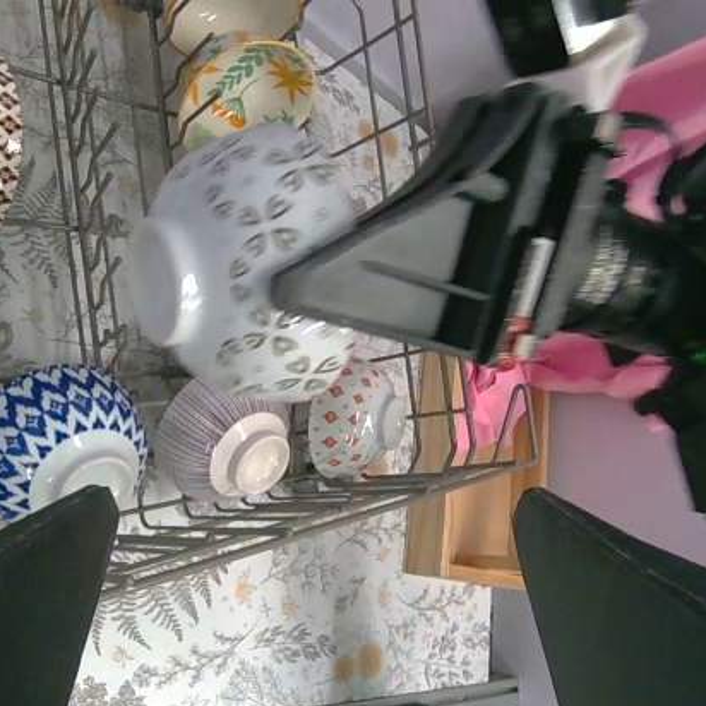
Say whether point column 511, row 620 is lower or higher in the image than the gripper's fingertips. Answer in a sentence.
Point column 511, row 620 is lower in the image.
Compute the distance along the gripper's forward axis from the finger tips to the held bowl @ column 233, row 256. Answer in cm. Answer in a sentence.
To be level with the held bowl @ column 233, row 256, the gripper must still advance 11.3cm.
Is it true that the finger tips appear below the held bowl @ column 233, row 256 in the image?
Yes.
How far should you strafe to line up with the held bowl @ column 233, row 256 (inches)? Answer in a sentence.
The TCP must translate sideways to align with the held bowl @ column 233, row 256, by 1.2in left.
